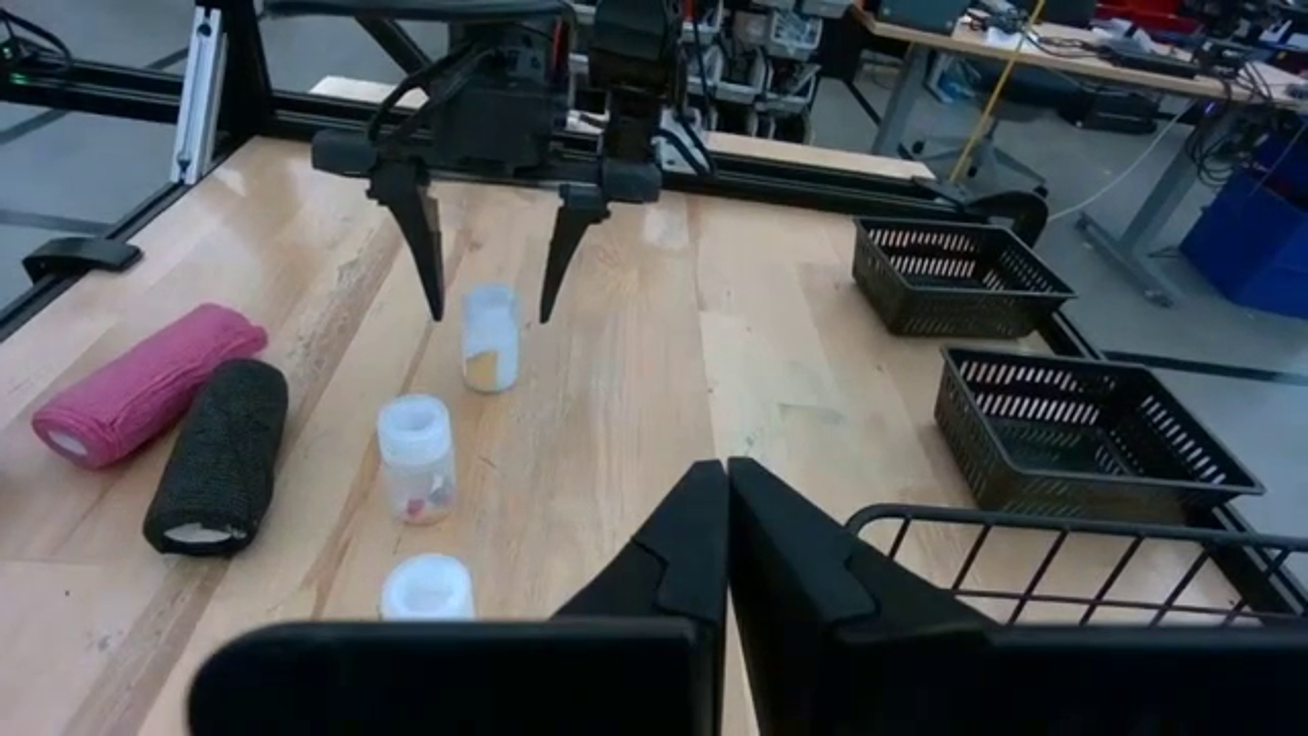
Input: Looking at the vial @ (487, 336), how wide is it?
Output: 3.3 cm
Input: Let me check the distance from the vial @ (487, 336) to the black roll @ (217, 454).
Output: 14.4 cm
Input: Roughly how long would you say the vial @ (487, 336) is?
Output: 6.5 cm
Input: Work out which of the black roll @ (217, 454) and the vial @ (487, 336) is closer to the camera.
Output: the black roll
